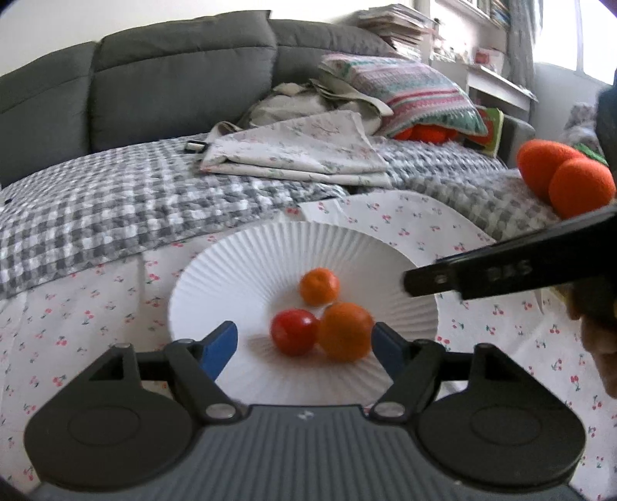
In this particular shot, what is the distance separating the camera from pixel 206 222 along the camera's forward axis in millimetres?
345

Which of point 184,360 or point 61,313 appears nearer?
point 184,360

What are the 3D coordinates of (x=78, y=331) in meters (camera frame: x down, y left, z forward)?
(0.073, 0.227, 0.215)

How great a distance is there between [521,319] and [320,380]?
224 millimetres

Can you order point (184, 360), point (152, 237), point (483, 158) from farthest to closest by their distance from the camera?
1. point (483, 158)
2. point (152, 237)
3. point (184, 360)

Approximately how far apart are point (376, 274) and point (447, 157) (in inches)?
18.59

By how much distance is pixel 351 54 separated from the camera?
84.7 cm

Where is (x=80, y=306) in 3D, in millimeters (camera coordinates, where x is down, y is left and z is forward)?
(52, 247, 241)

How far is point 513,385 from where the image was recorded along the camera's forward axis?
0.186 feet

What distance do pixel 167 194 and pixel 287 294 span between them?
227 millimetres

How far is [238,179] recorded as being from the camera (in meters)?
0.396

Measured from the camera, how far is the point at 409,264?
0.257 metres

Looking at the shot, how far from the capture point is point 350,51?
837mm

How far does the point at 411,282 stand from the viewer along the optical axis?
0.560 feet

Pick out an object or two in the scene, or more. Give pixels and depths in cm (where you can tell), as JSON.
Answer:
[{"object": "big orange", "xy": [344, 331], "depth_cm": 18.7}, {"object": "white ribbed plate", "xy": [231, 278], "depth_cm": 25.7}, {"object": "striped pillow", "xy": [405, 92], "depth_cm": 55.3}, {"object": "red tomato", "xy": [294, 337], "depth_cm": 20.1}, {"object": "grey checked blanket", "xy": [115, 215], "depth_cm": 31.3}, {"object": "folded floral cloth", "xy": [292, 153]}]

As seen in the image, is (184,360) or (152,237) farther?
(152,237)

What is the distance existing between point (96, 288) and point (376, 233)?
13.85 inches

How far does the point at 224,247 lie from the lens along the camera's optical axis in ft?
0.894
